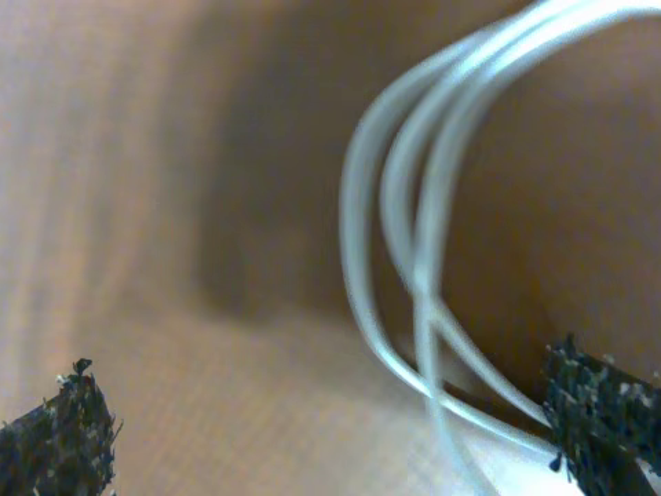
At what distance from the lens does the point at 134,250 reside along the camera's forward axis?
0.141 metres

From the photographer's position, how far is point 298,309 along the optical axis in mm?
120

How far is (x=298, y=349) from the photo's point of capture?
122 millimetres

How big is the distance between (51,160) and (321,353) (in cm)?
11.7

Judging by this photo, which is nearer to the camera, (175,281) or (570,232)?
(570,232)

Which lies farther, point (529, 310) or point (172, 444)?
point (172, 444)

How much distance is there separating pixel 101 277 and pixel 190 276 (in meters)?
0.038

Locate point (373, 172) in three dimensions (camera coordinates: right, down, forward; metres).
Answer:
(0.010, -0.018, 0.109)

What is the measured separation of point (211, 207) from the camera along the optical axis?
0.128 meters

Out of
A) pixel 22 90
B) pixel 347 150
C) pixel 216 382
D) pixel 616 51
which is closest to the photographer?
pixel 616 51

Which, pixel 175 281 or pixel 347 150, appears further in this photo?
pixel 175 281

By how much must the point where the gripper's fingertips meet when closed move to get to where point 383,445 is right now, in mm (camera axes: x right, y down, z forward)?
(17, 16, 20)

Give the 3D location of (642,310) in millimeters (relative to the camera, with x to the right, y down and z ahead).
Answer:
(63, 13, 91)

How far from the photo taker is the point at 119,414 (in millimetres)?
150

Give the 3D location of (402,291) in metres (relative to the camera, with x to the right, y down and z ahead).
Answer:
(0.017, 0.011, 0.109)

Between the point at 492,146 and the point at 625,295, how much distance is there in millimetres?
41

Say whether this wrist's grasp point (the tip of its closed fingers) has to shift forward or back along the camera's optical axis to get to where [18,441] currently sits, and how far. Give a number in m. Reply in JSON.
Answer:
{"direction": "back", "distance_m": 0.026}

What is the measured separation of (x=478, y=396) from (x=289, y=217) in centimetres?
6.4

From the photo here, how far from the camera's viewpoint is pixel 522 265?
0.323ft

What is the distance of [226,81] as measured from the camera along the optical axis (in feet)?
0.403

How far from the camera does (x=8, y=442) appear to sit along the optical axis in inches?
2.64

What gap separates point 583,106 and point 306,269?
0.237 feet

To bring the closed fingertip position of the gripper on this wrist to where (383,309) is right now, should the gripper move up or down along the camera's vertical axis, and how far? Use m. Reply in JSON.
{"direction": "up", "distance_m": 0.019}

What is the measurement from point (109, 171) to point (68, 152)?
0.020 metres

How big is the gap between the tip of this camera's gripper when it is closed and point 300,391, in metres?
0.029

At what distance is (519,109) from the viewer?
0.316ft

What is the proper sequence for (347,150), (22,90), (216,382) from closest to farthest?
1. (347,150)
2. (216,382)
3. (22,90)
